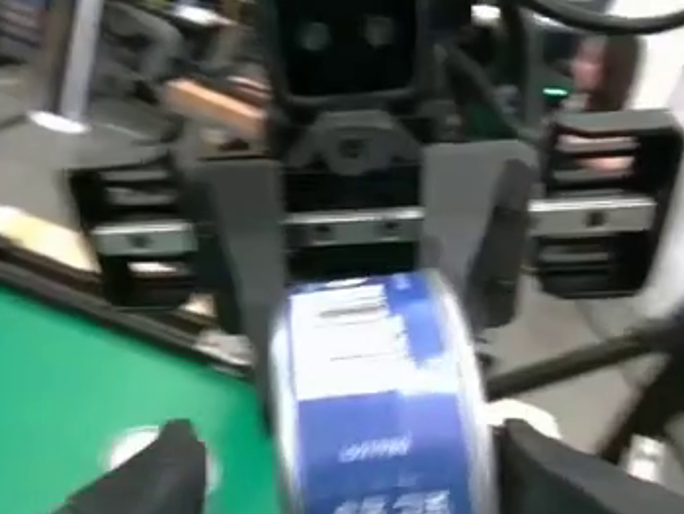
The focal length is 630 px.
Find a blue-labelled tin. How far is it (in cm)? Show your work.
Location: (382, 434)
Edges: (286, 491), (496, 466)
Size in the image = √((496 − 286)² + (491 − 466)²) = 211 px
True size ≈ 3.5 cm
Depth = focal length × true size / size in the image = 630 × 3.5 / 211 = 10.5 cm
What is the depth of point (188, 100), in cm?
205.1
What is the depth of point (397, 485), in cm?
10.3
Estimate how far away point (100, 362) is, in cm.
62.1
